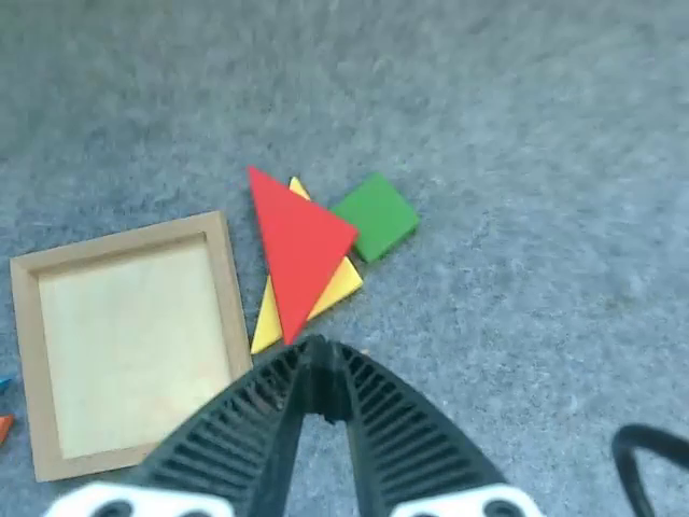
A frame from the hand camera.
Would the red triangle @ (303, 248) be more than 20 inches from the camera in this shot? no
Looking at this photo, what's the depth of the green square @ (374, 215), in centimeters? ~25.0 centimeters
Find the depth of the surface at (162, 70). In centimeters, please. ~28.3 centimeters
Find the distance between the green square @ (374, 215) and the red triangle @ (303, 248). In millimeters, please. ~40 millimeters
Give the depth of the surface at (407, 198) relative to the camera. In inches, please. ~10.2 inches
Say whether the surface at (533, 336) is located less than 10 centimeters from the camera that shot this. no
